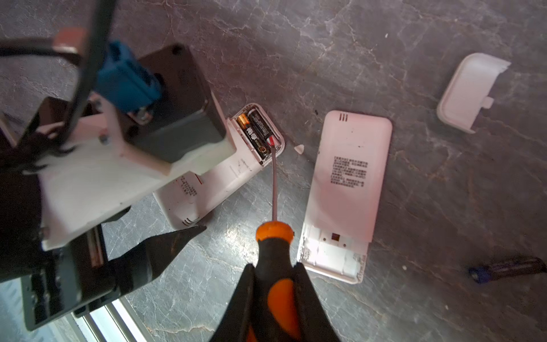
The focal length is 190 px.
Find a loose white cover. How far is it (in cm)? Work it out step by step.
Location: (470, 94)
Edge pixels: (451, 79), (493, 101)
Span in the image = √((493 - 451)² + (101 - 79)²) = 47 px
True span ≈ 3.6 cm
Distance = focal length × true span / span in the image = 190 × 3.6 / 47 = 14.6 cm
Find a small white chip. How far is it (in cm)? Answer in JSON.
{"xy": [299, 148], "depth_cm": 18.0}
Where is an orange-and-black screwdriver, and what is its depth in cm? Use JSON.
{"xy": [272, 237], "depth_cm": 9.3}
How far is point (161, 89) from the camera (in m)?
0.08
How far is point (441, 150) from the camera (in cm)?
15.8
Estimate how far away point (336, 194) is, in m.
0.15
